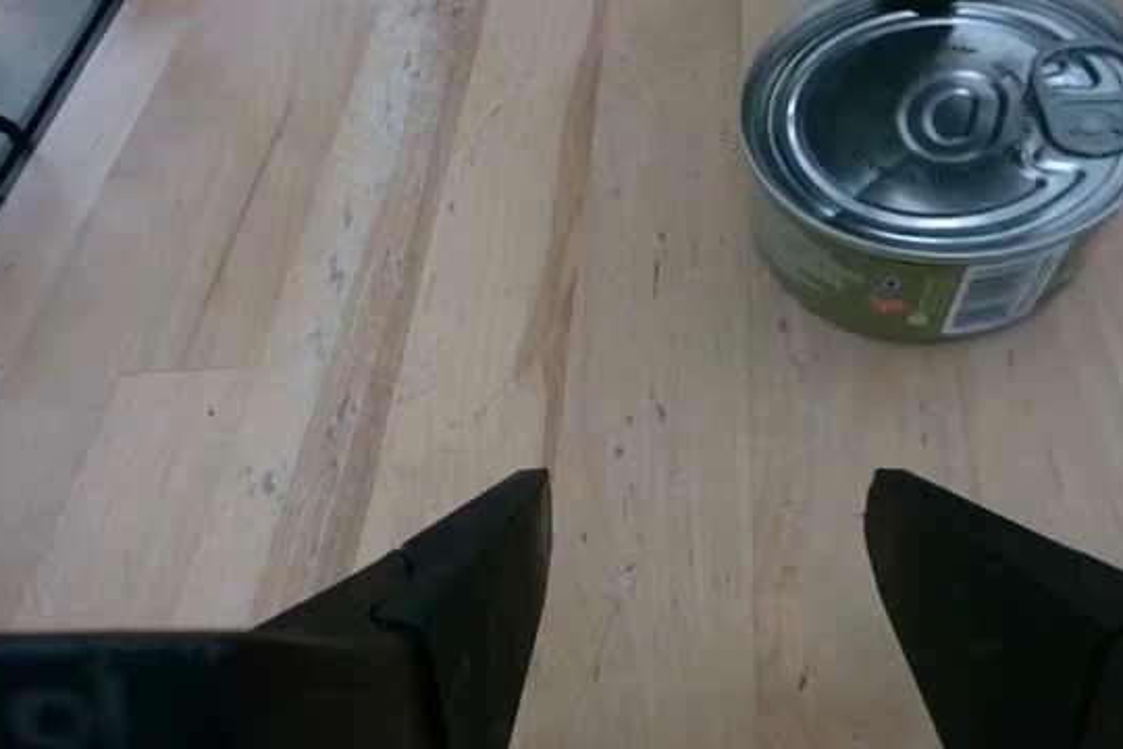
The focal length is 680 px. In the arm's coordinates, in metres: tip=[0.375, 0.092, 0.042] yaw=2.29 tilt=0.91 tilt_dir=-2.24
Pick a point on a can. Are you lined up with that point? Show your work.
Can: pixel (957, 125)
Where the gripper would land, going straight down: (730, 557)
Offset right in the picture ≈ 0.055 m
Offset up in the picture ≈ 0.074 m
Picture right, in the arm's axes = (cos(yaw), sin(yaw)) = (cos(2.29), sin(2.29)) = (-0.659, 0.752)
Picture up, in the arm's axes = (-sin(yaw), cos(yaw)) = (-0.752, -0.659)
Move = offset right × picture right + offset up × picture up = 0.055 × (-0.659, 0.752) + 0.074 × (-0.752, -0.659) = (-0.092, -0.007) m
Target = tip + move = (0.375, 0.092) + (-0.092, -0.007) = (0.283, 0.085) m
Distance to move = √((-0.092)² + (-0.007)²) = 0.092 m
Lined up (within 0.02 m)? 0.092 ≥ 0.02, so no
